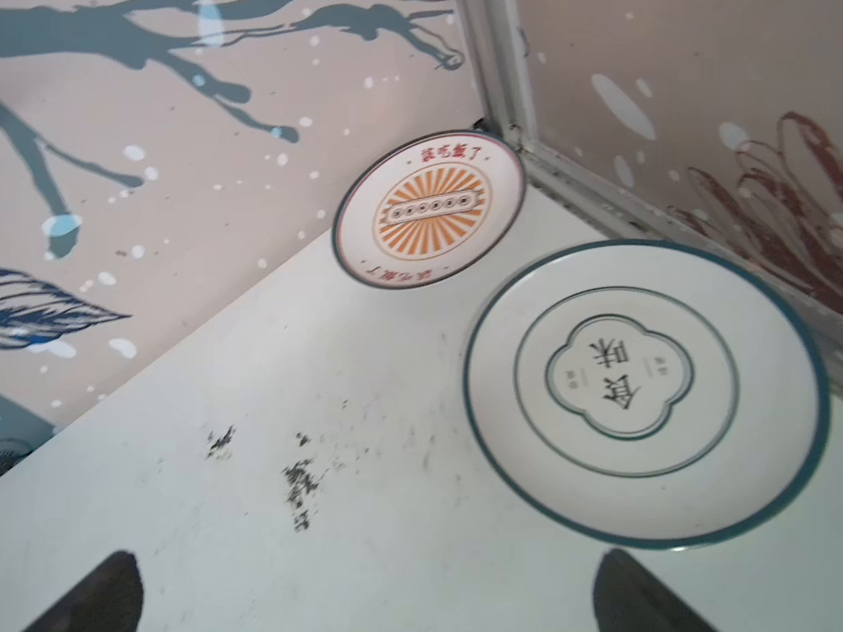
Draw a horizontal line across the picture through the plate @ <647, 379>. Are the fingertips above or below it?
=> Below.
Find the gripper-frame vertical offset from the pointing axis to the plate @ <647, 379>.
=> Down 6.9 centimetres.
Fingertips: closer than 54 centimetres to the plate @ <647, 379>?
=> Yep.
